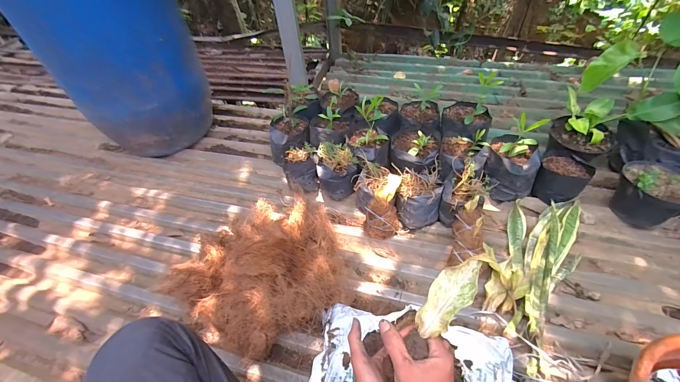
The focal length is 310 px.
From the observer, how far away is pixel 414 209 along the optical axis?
0.895 metres

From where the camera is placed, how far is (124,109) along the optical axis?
3.454 ft

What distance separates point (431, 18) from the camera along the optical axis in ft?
3.379

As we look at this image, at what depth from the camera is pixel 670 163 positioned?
85.1 cm

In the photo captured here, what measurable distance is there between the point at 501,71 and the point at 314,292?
1.403m

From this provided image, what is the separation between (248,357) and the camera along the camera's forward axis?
66.6 cm

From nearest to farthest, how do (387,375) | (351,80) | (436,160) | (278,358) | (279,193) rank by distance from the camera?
(387,375) → (278,358) → (436,160) → (279,193) → (351,80)

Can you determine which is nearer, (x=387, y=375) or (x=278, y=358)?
(x=387, y=375)

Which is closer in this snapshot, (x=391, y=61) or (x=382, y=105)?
(x=382, y=105)

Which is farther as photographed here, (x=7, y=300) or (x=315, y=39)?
(x=315, y=39)

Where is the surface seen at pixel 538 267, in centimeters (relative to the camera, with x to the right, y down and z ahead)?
(51.0, 19.7, 78.8)

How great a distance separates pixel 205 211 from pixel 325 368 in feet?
2.166

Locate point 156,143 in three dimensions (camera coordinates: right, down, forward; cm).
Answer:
(-69.3, -17.9, 115.6)

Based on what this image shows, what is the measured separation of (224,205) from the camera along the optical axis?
40.78 inches

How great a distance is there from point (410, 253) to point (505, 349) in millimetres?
337

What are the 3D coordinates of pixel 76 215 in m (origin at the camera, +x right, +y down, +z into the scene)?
(-0.938, 0.087, 1.088)

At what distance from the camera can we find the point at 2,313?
82.7cm

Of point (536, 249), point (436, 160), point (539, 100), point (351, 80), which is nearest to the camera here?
point (536, 249)

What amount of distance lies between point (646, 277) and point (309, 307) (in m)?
0.855

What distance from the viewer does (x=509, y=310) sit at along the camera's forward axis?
73.0cm

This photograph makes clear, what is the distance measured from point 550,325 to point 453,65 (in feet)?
4.123

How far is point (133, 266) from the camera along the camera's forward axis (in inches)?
35.04

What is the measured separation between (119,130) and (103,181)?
0.213m
